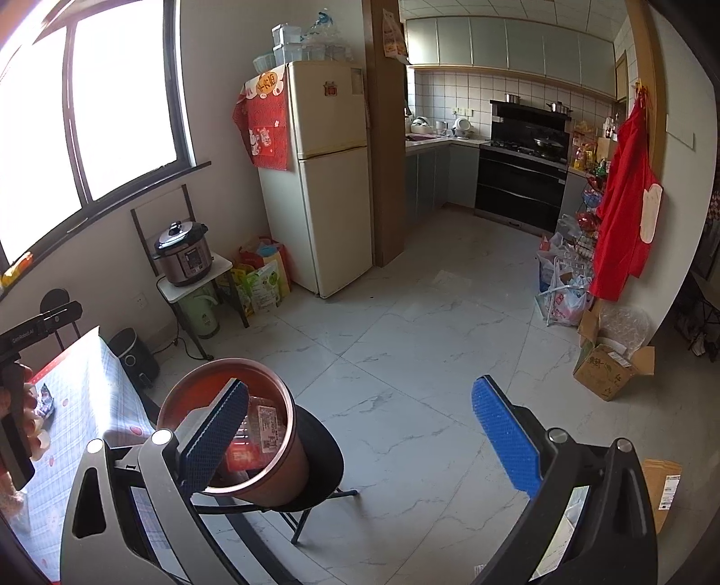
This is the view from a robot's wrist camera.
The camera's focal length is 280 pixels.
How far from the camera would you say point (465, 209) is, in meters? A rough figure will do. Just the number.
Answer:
2.8
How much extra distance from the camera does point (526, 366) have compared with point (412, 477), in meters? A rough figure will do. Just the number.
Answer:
0.3
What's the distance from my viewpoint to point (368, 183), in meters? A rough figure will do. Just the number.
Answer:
1.6
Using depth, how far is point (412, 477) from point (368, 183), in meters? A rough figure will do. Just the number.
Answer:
1.5
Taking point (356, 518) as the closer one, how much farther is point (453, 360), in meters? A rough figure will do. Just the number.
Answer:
0.5
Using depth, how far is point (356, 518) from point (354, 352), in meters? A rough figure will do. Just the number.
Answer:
0.8
